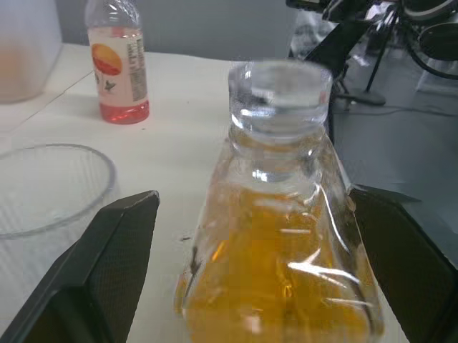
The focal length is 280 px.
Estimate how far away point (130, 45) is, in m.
0.320
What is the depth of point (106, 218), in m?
0.070
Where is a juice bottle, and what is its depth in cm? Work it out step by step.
Pixel: (115, 33)
Opposite edges: (94, 64), (144, 56)
Apparent size = sqrt((144 - 94)**2 + (64 - 56)**2) = 51 px
True size ~ 5.9 cm
Depth = focal length * true size / apparent size = 280 * 5.9 / 51 = 32.4 cm
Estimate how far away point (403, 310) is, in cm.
7.0
